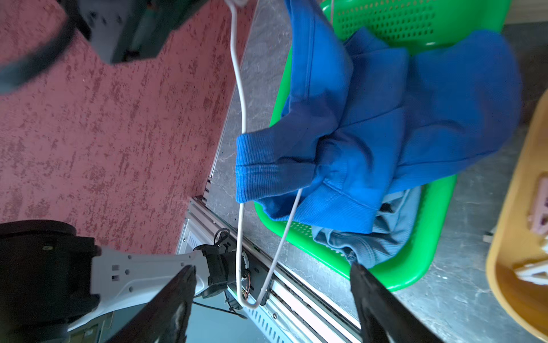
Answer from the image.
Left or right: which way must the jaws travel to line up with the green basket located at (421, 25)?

Right

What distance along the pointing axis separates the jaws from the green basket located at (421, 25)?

28 centimetres

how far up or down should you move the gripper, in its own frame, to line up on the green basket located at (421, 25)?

Up 14 centimetres

